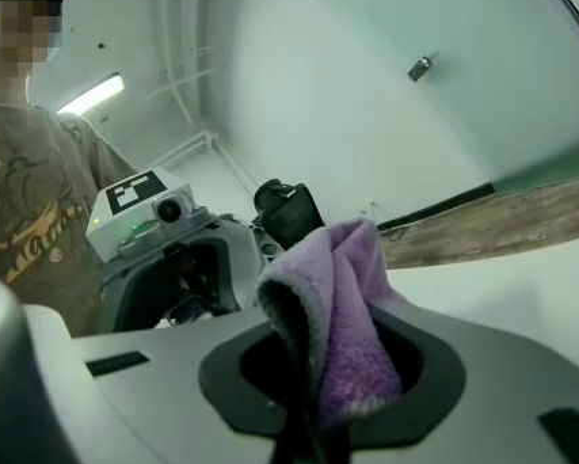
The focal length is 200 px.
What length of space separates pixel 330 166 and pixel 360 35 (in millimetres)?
1235

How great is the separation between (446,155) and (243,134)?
2.66 metres

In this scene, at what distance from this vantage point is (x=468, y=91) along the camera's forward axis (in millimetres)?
684

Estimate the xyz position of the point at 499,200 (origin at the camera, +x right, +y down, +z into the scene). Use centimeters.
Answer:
(140.5, -15.9, 93.2)

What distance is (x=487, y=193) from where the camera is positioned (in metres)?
1.00

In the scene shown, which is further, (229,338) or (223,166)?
(223,166)

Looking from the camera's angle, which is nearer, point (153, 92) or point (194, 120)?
point (153, 92)

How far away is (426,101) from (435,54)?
0.30 meters

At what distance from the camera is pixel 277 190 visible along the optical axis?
130.8cm

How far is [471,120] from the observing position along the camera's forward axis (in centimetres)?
78.5

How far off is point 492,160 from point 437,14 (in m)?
0.95

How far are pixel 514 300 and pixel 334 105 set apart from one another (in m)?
1.76

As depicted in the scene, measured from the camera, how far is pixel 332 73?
125.5cm

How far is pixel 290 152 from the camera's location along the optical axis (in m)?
2.30

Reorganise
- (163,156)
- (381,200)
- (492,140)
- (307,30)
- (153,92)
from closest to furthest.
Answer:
(492,140) → (307,30) → (381,200) → (153,92) → (163,156)

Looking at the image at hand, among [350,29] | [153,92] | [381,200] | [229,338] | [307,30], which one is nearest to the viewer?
[229,338]

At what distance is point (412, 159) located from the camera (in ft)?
4.21

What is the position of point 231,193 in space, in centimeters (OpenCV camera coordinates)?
(-95.0, -60.0, 330.1)

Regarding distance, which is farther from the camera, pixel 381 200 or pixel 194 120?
pixel 194 120

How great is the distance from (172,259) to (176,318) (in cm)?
5.7

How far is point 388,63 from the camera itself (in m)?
0.91

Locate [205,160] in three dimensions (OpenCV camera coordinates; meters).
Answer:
(-1.457, -1.150, 3.327)

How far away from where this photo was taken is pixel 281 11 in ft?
3.65
